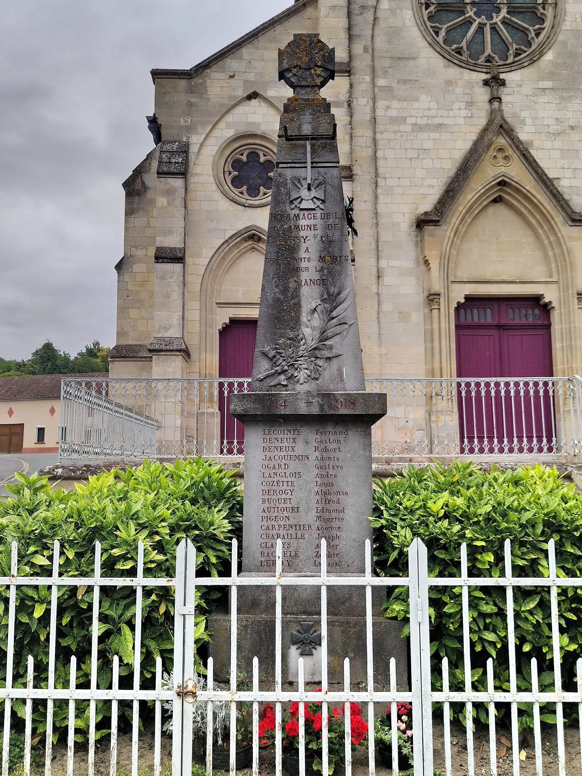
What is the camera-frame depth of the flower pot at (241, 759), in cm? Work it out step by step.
Edge pixels: (212, 761), (252, 755)
Physical size across the view ≈ 24.0 cm
Size in the image = √((252 − 212)² + (761 − 755)²) = 40 px
Focal length ≈ 660 px
Distance = focal length × physical size ÷ size in the image = 660 × 24.0 ÷ 40 = 396.0 cm
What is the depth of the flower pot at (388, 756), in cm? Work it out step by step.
Edge pixels: (378, 751), (411, 766)
Physical size across the view ≈ 22.0 cm
Size in the image = √((411 − 378)² + (766 − 751)²) = 36 px
Distance = focal length × physical size ÷ size in the image = 660 × 22.0 ÷ 36 = 403.3 cm
